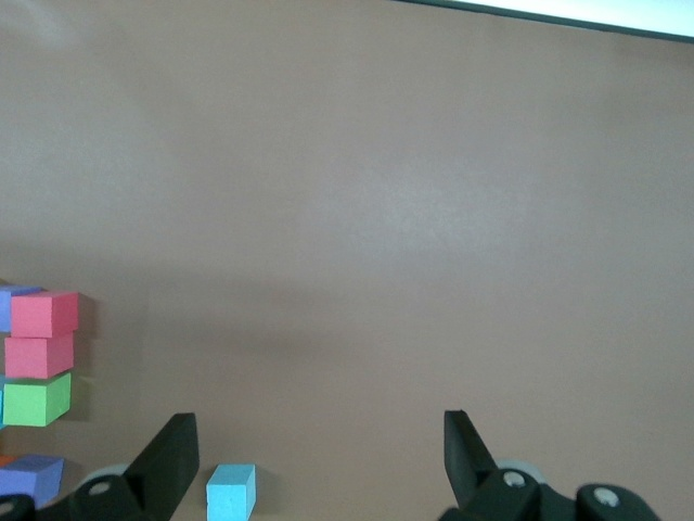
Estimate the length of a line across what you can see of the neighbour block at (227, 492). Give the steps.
Actual size: about 7.2 cm
Opposite edges: (207, 492), (255, 492)
Apparent size = 255 - 207 = 48 px
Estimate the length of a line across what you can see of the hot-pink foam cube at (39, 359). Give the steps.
Actual size: about 5.7 cm
Opposite edges: (39, 339), (40, 378)
Apparent size = sqrt((40 - 39)^2 + (378 - 339)^2) = 39 px
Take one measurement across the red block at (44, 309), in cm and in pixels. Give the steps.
Actual size: about 6.5 cm
Opposite edges: (44, 292), (44, 338)
Apparent size = 338 - 292 = 46 px
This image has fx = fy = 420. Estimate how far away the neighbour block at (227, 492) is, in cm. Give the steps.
Depth = focal length * actual size / apparent size = 420 * 7.2 / 48 = 63.0 cm
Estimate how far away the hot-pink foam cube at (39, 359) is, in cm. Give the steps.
Depth = focal length * actual size / apparent size = 420 * 5.7 / 39 = 61.4 cm
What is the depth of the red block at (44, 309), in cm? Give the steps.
Depth = focal length * actual size / apparent size = 420 * 6.5 / 46 = 59.3 cm
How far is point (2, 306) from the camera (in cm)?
59.4
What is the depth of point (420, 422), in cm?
66.1
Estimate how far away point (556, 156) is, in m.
0.63
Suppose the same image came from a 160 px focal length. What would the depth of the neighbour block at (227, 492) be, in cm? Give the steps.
Depth = focal length * actual size / apparent size = 160 * 7.2 / 48 = 24.0 cm
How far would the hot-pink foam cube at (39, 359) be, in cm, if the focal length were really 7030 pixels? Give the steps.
Depth = focal length * actual size / apparent size = 7030 * 5.7 / 39 = 1027.5 cm
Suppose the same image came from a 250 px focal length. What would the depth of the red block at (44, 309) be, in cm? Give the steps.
Depth = focal length * actual size / apparent size = 250 * 6.5 / 46 = 35.3 cm
